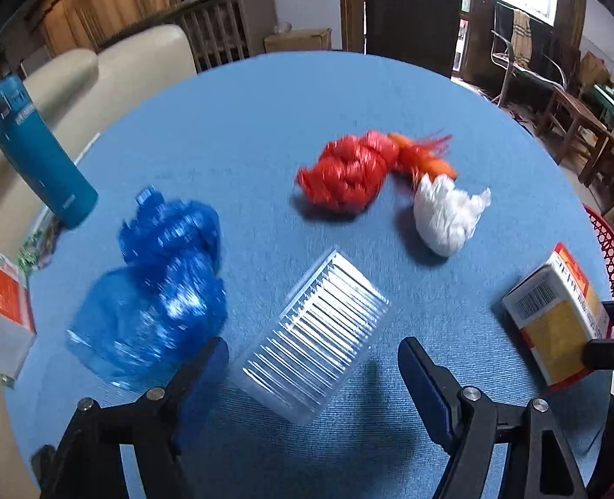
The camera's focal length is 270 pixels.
How far away does the spot at (379, 491) sit from the point where this was shot? No need to be exact.

97 millimetres

How far away does the spot at (281, 434) sit from the point where this was shot? No need to be exact.

123 millimetres

How far away does the spot at (434, 412) sit from the point where this was shot? No need to be exact.

70 millimetres

How far away does the spot at (228, 473) sit from the point where this was shot? No need to be exact.

109 millimetres

How far away does the spot at (432, 478) sit from the point where this was shot? No need to be exact.

96 millimetres

How far away does the spot at (332, 341) sit from the point where this was shot? No need to be exact.

142 millimetres

